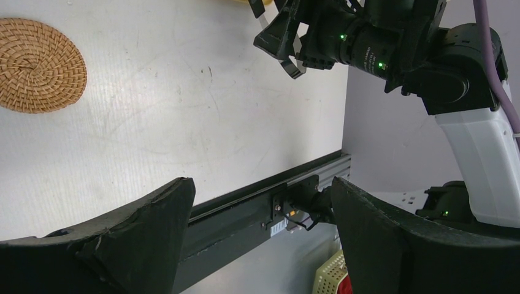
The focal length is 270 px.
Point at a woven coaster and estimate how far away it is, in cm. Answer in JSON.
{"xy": [42, 64], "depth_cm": 28.8}
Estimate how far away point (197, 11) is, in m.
0.411
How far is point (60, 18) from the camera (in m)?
0.296
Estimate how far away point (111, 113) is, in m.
0.353
